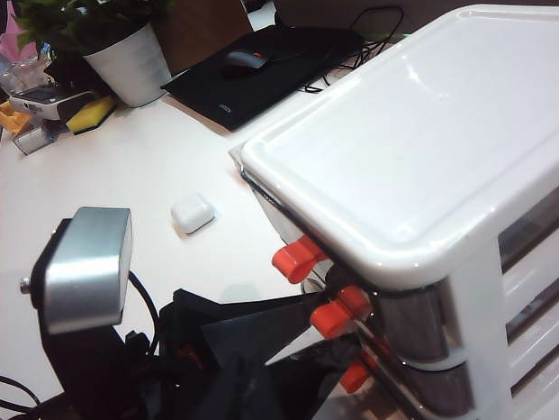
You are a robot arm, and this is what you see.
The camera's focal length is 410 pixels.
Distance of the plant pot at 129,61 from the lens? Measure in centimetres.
about 86.7 centimetres
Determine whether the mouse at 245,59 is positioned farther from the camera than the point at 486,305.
yes
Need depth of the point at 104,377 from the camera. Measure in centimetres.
about 17.7 centimetres
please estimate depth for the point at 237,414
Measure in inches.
about 3.4 inches
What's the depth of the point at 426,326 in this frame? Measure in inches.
about 5.4 inches
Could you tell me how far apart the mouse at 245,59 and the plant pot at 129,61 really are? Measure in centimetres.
about 29.0 centimetres
